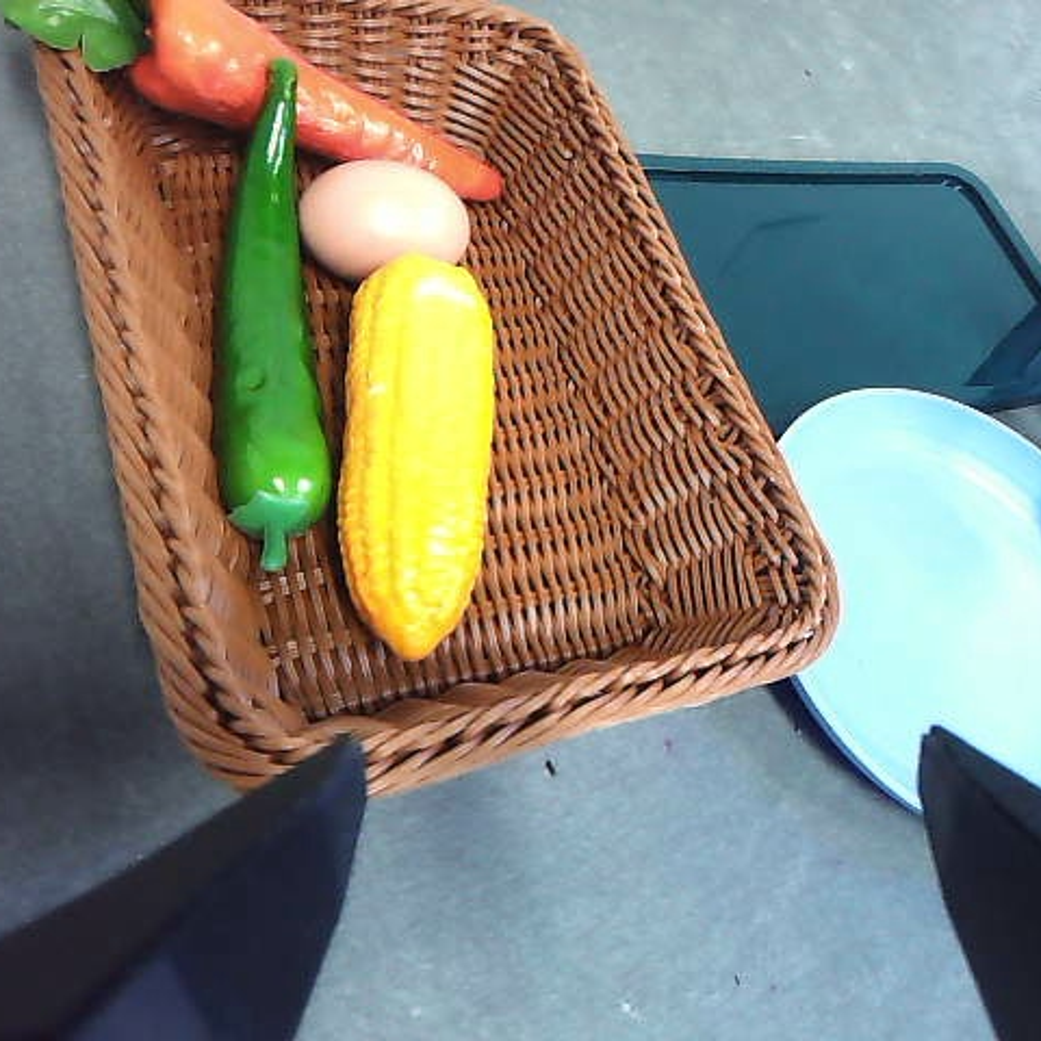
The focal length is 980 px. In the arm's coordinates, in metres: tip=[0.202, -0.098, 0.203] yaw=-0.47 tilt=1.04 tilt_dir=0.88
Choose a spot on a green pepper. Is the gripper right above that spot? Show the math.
Green pepper: pixel (270, 432)
Spot straight below the gripper: (407, 1029)
Offset right in the picture ~ -0.070 m
Offset up in the picture ~ 0.145 m
Picture right, in the arm's axes = (cos(yaw), sin(yaw)) = (cos(-0.47), sin(-0.47)) = (0.892, -0.453)
Picture up, in the arm's axes = (-sin(yaw), cos(yaw)) = (0.453, 0.892)
Move = offset right * picture right + offset up * picture up = -0.070 * (0.892, -0.453) + 0.145 * (0.453, 0.892) = (0.003, 0.161) m
New position = tip + move = (0.202, -0.098) + (0.003, 0.161) = (0.205, 0.063) m
Distance to move = sqrt(0.003**2 + 0.161**2) = 0.161 m
Lined up (within 0.02 m)? 0.161 >= 0.02, so no
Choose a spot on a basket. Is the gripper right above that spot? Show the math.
Basket: pixel (656, 580)
Spot straight below the gripper: (407, 1029)
Offset right in the picture ~ 0.063 m
Offset up in the picture ~ 0.144 m
Picture right, in the arm's axes = (cos(yaw), sin(yaw)) = (cos(-0.47), sin(-0.47)) = (0.892, -0.453)
Picture up, in the arm's axes = (-sin(yaw), cos(yaw)) = (0.453, 0.892)
Move = offset right * picture right + offset up * picture up = 0.063 * (0.892, -0.453) + 0.144 * (0.453, 0.892) = (0.121, 0.100) m
New position = tip + move = (0.202, -0.098) + (0.121, 0.100) = (0.323, 0.002) m
Distance to move = sqrt(0.121**2 + 0.100**2) = 0.157 m
Lined up (within 0.02 m)? 0.157 >= 0.02, so no
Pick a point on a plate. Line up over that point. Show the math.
Plate: pixel (998, 623)
Spot straight below the gripper: (407, 1029)
Offset right in the picture ~ 0.229 m
Offset up in the picture ~ 0.169 m
Picture right, in the arm's axes = (cos(yaw), sin(yaw)) = (cos(-0.47), sin(-0.47)) = (0.892, -0.453)
Picture up, in the arm's axes = (-sin(yaw), cos(yaw)) = (0.453, 0.892)
Move = offset right * picture right + offset up * picture up = 0.229 * (0.892, -0.453) + 0.169 * (0.453, 0.892) = (0.281, 0.047) m
New position = tip + move = (0.202, -0.098) + (0.281, 0.047) = (0.483, -0.051) m
Distance to move = sqrt(0.281**2 + 0.047**2) = 0.285 m
Already lined up (within 0.02 m)? 0.285 >= 0.02, so no
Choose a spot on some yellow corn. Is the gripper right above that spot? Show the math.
Yellow corn: pixel (419, 384)
Spot straight below the gripper: (407, 1029)
Offset right in the picture ~ -0.031 m
Offset up in the picture ~ 0.163 m
Picture right, in the arm's axes = (cos(yaw), sin(yaw)) = (cos(-0.47), sin(-0.47)) = (0.892, -0.453)
Picture up, in the arm's axes = (-sin(yaw), cos(yaw)) = (0.453, 0.892)
Move = offset right * picture right + offset up * picture up = -0.031 * (0.892, -0.453) + 0.163 * (0.453, 0.892) = (0.046, 0.159) m
New position = tip + move = (0.202, -0.098) + (0.046, 0.159) = (0.248, 0.061) m
Distance to move = sqrt(0.046**2 + 0.159**2) = 0.166 m
Lined up (within 0.02 m)? 0.166 >= 0.02, so no
